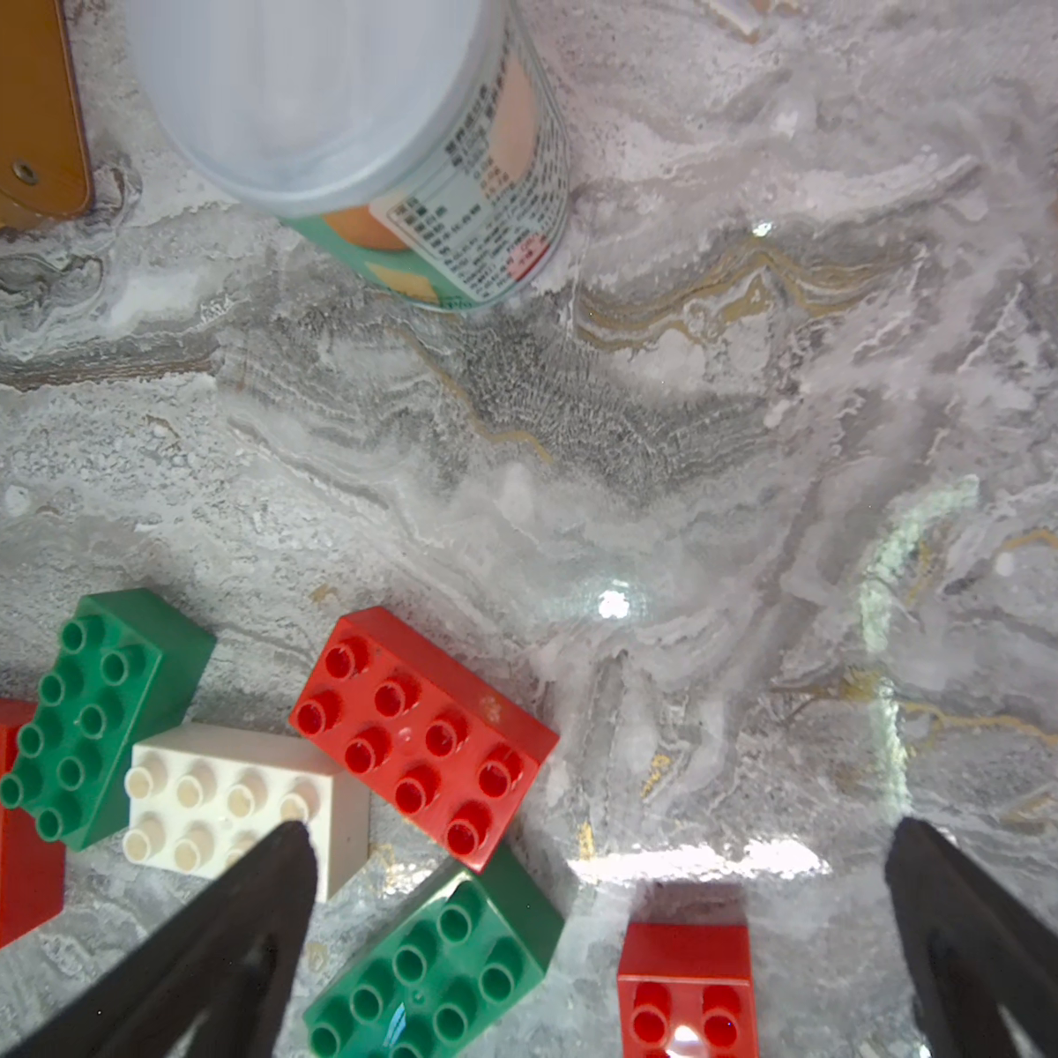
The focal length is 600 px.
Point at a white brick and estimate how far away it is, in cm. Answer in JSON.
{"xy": [216, 784], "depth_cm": 16.2}
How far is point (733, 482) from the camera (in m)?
0.154
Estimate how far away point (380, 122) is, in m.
0.098
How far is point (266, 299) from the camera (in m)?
0.182
